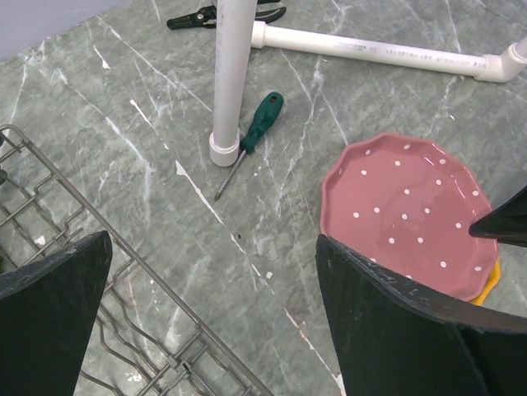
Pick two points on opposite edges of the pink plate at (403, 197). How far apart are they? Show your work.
Actual span ~ 19.4 cm
Opposite edges: (334, 167), (496, 248)
Span in the image = sqrt((496 - 334)**2 + (248 - 167)**2) = 181 px
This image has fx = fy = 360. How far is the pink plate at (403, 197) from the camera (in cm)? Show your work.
Distance from the camera = focal length * actual span / span in the image = 360 * 19.4 / 181 = 38.6 cm
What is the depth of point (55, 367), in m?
0.102
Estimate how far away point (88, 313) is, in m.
0.127
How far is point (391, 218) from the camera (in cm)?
38.3
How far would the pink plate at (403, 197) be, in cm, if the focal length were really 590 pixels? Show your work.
Distance from the camera = focal length * actual span / span in the image = 590 * 19.4 / 181 = 63.2 cm
